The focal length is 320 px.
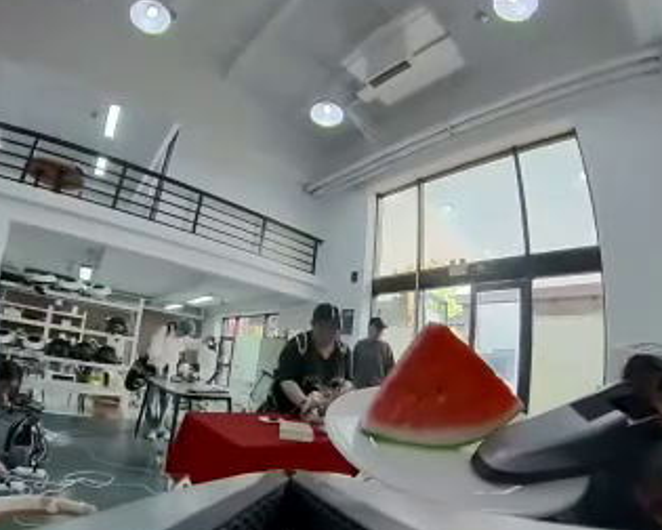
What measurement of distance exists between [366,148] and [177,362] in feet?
15.522

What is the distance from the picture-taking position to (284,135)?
6063 millimetres

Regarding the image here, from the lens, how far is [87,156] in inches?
152.09

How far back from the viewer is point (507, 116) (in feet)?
13.928

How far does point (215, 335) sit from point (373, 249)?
3697mm

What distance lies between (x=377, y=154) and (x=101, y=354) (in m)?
5.227

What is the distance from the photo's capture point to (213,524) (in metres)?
0.060

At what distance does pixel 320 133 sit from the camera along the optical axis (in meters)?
6.239

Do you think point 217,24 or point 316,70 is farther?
point 316,70

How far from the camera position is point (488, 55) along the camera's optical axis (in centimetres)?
412.2

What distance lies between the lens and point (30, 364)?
2.958 m

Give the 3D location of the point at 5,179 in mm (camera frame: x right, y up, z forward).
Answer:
(-4011, 1274, 2804)

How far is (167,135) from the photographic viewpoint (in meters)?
4.972

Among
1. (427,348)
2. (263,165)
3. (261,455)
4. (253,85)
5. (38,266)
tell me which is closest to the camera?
(427,348)

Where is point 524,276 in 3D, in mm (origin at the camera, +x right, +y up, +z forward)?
(2551, -92, 3979)

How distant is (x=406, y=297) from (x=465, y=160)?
240.4 centimetres

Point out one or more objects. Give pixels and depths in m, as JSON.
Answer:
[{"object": "wedge", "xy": [440, 392], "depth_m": 0.163}]

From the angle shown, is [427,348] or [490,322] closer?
[427,348]
